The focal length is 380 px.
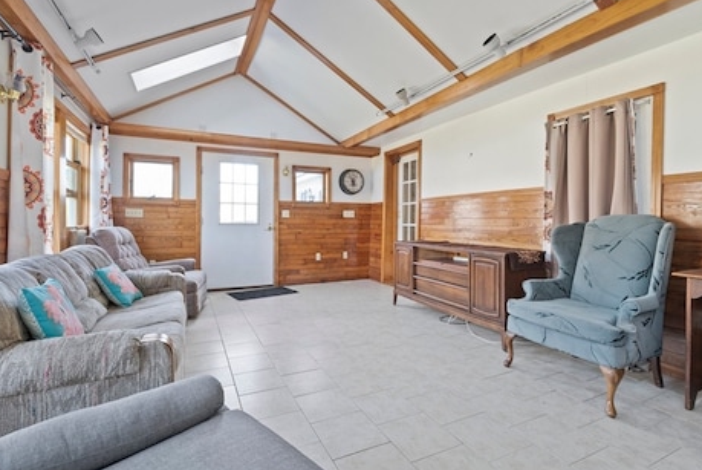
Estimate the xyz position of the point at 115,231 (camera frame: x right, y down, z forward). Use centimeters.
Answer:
(-245, -4, 387)

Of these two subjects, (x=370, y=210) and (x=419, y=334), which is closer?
(x=419, y=334)

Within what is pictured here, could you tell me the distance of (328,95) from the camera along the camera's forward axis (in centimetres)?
496

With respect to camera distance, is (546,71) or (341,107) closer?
(546,71)

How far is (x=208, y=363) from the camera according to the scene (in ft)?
8.84

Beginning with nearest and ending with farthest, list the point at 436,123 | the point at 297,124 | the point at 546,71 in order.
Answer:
the point at 546,71 < the point at 436,123 < the point at 297,124

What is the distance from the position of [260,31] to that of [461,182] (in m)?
2.86

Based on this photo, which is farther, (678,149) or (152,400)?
(678,149)

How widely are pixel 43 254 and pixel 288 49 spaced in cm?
328

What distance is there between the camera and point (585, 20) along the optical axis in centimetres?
251

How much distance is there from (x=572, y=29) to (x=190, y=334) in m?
3.78

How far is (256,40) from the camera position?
14.2ft

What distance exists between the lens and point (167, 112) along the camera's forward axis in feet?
16.6

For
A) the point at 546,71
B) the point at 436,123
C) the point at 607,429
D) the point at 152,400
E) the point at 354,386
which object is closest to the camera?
the point at 152,400

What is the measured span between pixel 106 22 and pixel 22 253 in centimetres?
177

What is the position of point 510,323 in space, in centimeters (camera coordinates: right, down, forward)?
(112, 62, 273)

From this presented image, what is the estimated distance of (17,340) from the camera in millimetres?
1508

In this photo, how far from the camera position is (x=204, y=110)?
5231mm

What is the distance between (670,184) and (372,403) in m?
2.51

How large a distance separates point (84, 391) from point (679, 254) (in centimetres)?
346

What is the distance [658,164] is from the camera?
273 cm

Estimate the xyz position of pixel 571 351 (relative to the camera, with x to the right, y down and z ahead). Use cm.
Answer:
(132, 69, 233)

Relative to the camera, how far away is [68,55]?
9.70 ft
